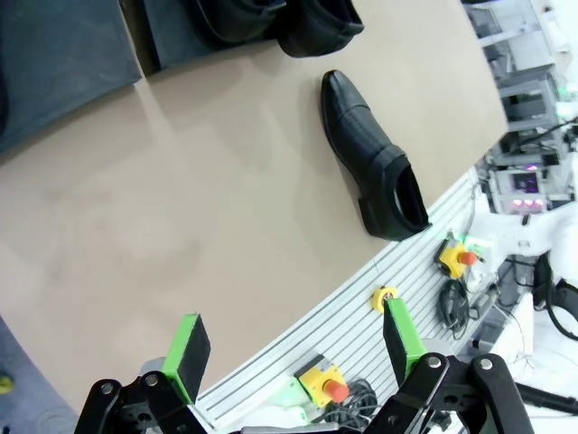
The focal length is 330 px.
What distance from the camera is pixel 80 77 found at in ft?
0.810

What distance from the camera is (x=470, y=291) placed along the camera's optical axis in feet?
3.027

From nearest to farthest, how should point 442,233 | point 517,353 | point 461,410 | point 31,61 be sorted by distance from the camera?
point 461,410 → point 31,61 → point 442,233 → point 517,353

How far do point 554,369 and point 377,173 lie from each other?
3.297m

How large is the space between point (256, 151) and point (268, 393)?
1.541 feet

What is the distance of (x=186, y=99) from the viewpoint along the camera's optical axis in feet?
1.217

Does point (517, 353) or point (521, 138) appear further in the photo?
point (521, 138)

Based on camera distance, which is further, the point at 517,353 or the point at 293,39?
the point at 517,353

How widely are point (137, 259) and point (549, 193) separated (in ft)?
10.183

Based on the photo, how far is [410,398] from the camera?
0.261ft

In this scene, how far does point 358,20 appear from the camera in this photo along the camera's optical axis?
29.2cm

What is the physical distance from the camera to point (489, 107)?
0.764m

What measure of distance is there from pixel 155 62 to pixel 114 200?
0.523 ft

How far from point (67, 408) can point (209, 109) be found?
4.566ft

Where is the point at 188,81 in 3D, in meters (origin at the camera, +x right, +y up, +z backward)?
(-0.128, 0.175, -0.370)

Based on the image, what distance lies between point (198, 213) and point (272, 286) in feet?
0.463

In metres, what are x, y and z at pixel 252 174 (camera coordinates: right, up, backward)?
(-0.050, 0.063, -0.421)

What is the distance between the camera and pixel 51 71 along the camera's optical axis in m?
0.228

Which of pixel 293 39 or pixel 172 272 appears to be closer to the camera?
pixel 293 39

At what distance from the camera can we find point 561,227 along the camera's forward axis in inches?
25.18

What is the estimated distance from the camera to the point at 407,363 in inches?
3.93

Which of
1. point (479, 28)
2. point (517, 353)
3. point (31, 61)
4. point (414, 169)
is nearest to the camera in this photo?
point (31, 61)

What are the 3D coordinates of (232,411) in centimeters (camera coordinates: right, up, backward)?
(-11.3, -36.8, -55.8)
